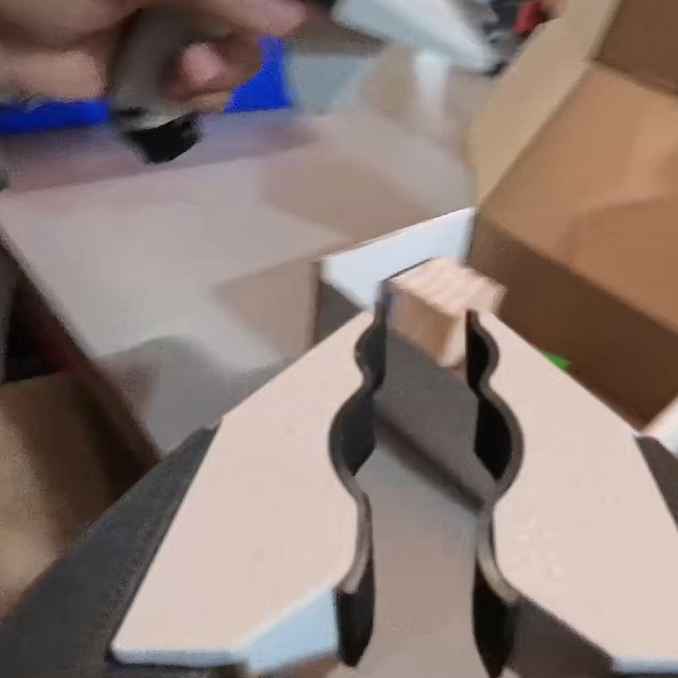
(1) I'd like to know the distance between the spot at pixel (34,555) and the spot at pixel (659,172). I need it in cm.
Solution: 35.1 centimeters.
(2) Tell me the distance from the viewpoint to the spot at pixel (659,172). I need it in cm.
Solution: 27.9 centimeters.
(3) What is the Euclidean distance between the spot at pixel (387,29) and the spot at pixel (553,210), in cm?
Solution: 13.1 centimeters.
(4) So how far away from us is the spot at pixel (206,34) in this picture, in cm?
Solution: 23.9 centimeters.
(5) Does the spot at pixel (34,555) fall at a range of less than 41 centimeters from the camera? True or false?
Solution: True.
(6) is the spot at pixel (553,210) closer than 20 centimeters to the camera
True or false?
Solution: False.
